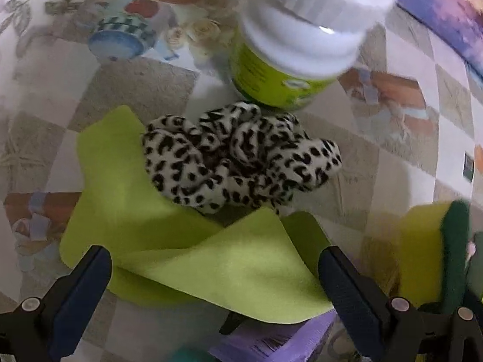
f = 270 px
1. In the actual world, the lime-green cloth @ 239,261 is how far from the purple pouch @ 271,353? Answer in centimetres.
5.2
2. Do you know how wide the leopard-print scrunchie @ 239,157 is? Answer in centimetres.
5.1
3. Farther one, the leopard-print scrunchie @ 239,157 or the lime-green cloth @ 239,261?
leopard-print scrunchie
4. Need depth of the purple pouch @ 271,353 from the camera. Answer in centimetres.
9.9
